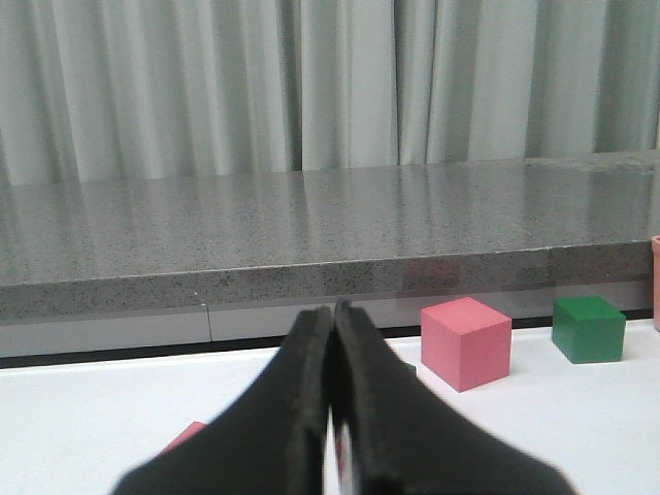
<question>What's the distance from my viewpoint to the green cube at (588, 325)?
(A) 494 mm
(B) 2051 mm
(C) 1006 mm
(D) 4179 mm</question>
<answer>A</answer>
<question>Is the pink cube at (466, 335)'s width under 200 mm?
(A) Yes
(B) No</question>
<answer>A</answer>
